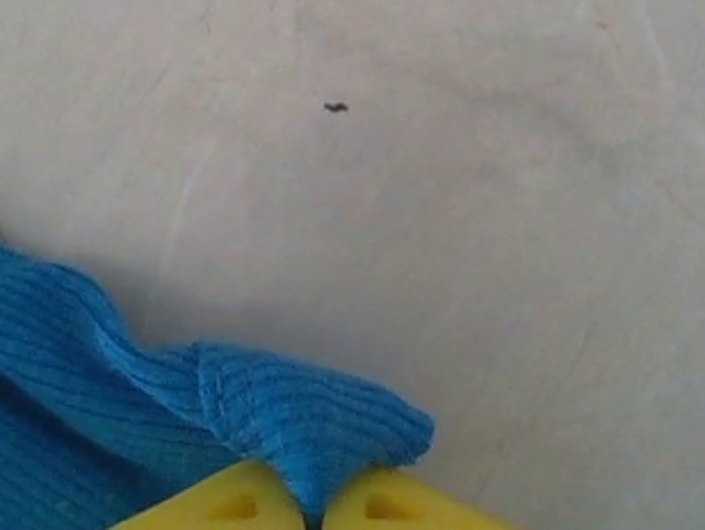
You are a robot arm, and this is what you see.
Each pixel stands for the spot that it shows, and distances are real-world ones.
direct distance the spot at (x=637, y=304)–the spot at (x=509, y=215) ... 0.018m
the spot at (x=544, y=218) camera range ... 0.104m
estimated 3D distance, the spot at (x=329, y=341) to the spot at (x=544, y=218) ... 0.028m
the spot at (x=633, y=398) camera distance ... 0.105m
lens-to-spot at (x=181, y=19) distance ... 0.102m
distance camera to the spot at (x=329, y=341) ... 0.105m
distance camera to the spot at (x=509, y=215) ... 0.104m
